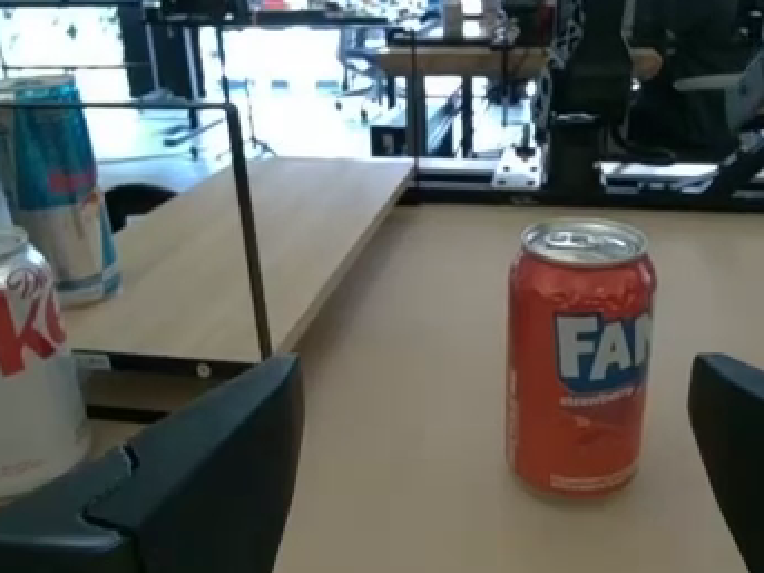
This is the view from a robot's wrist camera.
Prompt: How much more must the gripper move forward for its fingers to be level with the red can at pixel column 582, row 273?
Response: 184 millimeters.

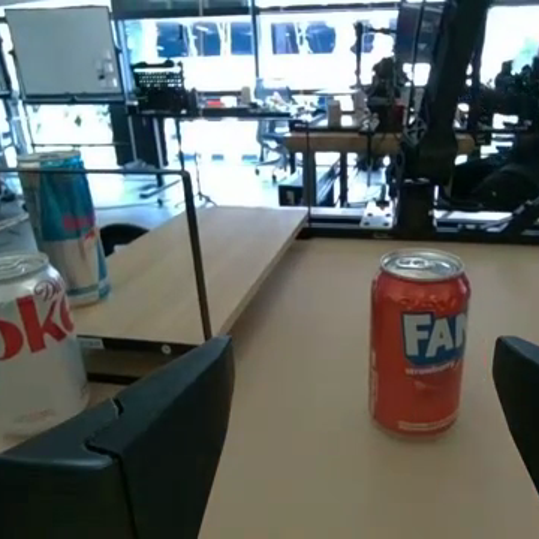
Prompt: How much more must the gripper move forward for its fingers to be level with the blue can at pixel column 57, row 196?
Response: 296 millimeters.

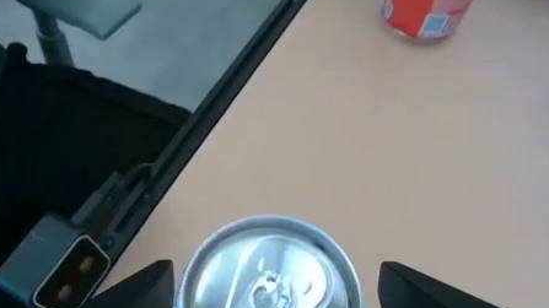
Prompt: How much more must the gripper move forward for its fingers to be level with the can at pixel column 424, row 10?
Response: 252 millimeters.

